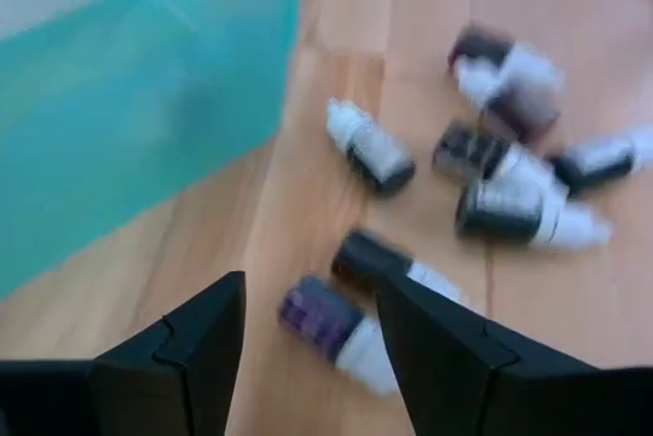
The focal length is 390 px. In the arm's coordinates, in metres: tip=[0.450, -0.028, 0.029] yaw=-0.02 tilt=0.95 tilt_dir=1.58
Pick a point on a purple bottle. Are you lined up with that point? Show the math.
Purple bottle: pixel (327, 320)
Where the gripper would land, going straight down: (313, 307)
Error right in the image ≈ 0.003 m
Error up in the image ≈ -0.004 m
Image right, in the arm's axes = (cos(yaw), sin(yaw)) = (cos(-0.02), sin(-0.02)) = (1.000, -0.020)
Image up, in the arm's axes = (-sin(yaw), cos(yaw)) = (0.020, 1.000)
Move = error right × image right + error up × image up = 0.003 × (1.000, -0.020) + (-0.004) × (0.020, 1.000) = (0.003, -0.004) m
Goal = tip + move = (0.450, -0.028) + (0.003, -0.004) = (0.453, -0.032) m
Distance to move = √(0.003² + (-0.004)²) = 0.005 m
Lined up (within 0.02 m)? 0.005 < 0.02, so yes
